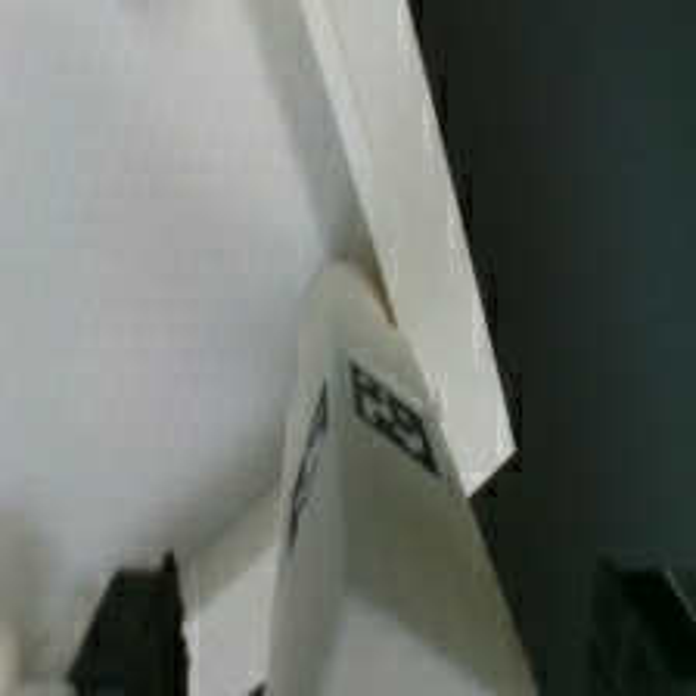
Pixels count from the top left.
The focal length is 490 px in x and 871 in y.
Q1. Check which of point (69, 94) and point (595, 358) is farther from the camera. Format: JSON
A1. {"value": "point (595, 358)"}

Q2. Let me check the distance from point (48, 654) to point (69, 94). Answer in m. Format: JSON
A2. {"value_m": 0.130}

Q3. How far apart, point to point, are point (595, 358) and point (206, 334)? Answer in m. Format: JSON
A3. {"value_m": 0.162}

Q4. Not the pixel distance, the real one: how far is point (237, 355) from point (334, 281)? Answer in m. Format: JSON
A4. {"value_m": 0.047}

